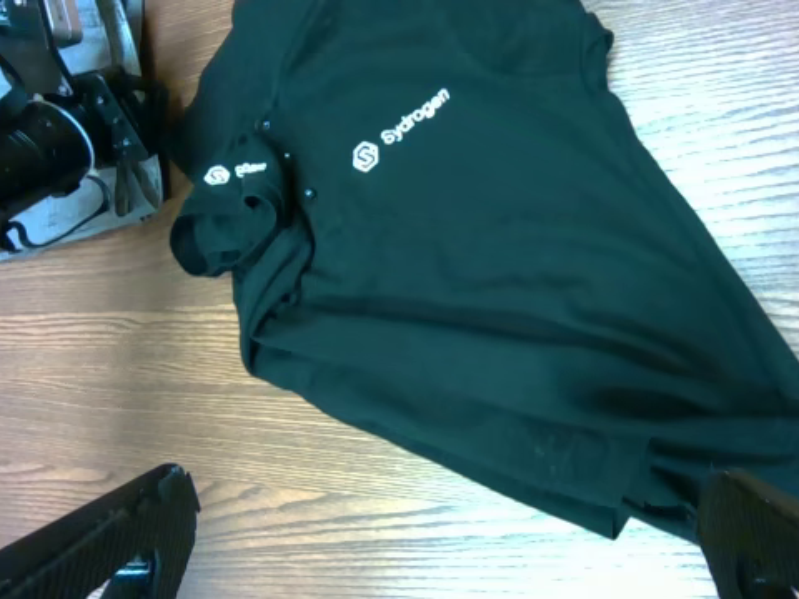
What is the projected distance from the fingertips to the black fabric near x=496, y=301 along the approach direction? I need it in metres. Answer in JSON. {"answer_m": 0.295}
The black fabric near x=496, y=301 sideways from the fingers: how far? I need it in metres. Answer in JSON. Count right as positive. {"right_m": 0.036}
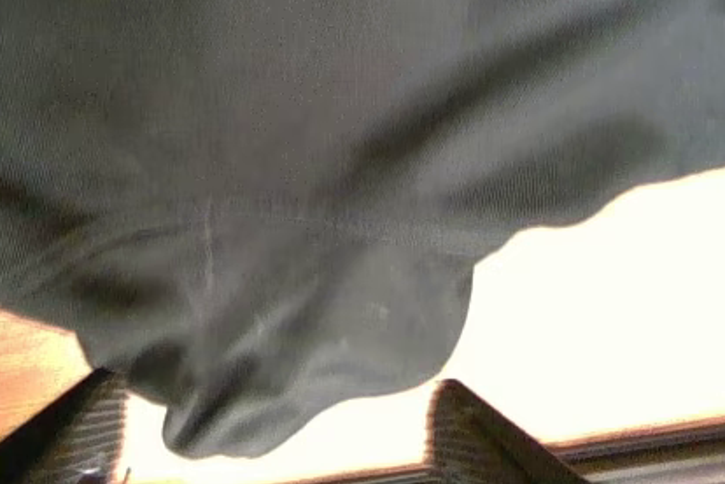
What is the projected distance from the fingertips to the black fabric near x=211, y=100 along the approach direction? I need it in metres. Answer in JSON. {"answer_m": 0.098}
The black fabric near x=211, y=100 sideways from the fingers: how far? I need it in metres. Answer in JSON. Count right as positive. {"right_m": -0.020}
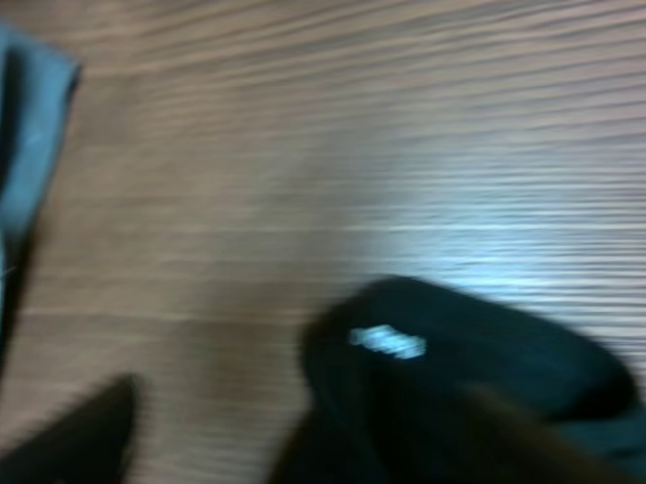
What is the projected distance from the fingertips to the black fabric near x=388, y=430 along the approach direction? I need it in metres. Answer in JSON. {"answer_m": 0.059}
The black fabric near x=388, y=430 sideways from the fingers: how far? I need it in metres. Answer in JSON. Positive means right. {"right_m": 0.036}
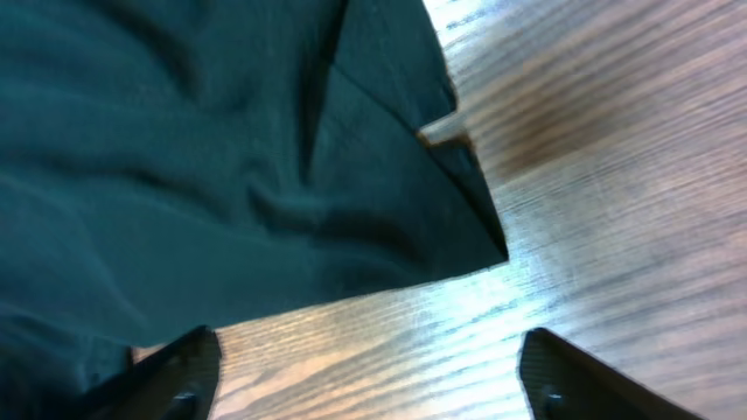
What is the projected distance from the fingertips to the black fabric near x=229, y=194 along the approach direction? I need it in metres. Answer in JSON. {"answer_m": 0.078}
The black fabric near x=229, y=194 sideways from the fingers: how far? I need it in metres. Answer in JSON. Use signs: + is right. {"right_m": -0.061}
